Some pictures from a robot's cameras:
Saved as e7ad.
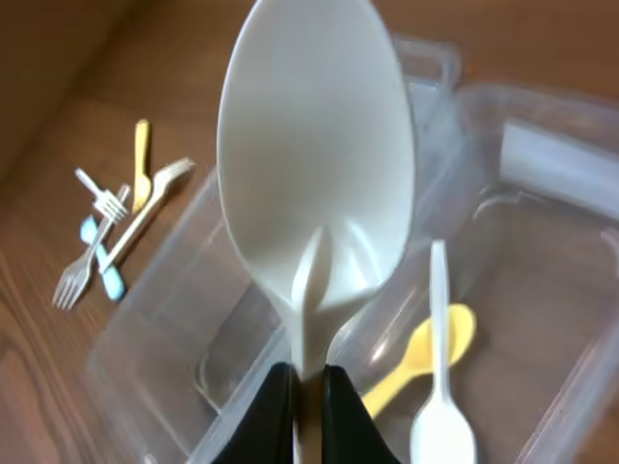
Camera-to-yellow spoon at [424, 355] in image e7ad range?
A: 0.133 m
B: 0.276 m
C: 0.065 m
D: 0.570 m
B: 0.276 m
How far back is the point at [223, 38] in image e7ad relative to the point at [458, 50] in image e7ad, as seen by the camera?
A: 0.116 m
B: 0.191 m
B: 0.191 m
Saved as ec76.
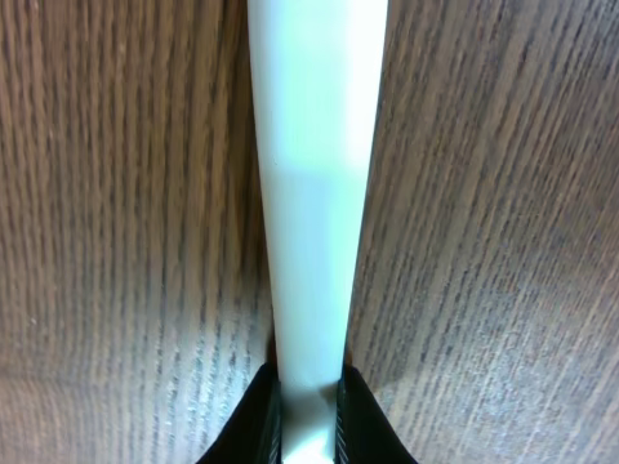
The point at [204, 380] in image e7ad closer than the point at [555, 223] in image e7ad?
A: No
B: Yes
A: No
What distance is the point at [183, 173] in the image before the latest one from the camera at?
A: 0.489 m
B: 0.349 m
A: 0.489 m
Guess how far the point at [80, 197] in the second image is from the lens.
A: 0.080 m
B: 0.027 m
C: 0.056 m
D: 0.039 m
A: 0.080 m
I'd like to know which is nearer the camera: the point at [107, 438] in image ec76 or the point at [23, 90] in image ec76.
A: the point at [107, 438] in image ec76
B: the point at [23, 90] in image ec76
B: the point at [23, 90] in image ec76
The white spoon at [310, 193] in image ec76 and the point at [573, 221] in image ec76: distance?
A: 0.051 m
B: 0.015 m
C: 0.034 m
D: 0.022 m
A: 0.051 m
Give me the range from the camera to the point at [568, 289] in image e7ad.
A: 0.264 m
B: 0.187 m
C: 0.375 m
A: 0.264 m
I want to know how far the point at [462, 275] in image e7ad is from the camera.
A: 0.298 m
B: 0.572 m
A: 0.298 m
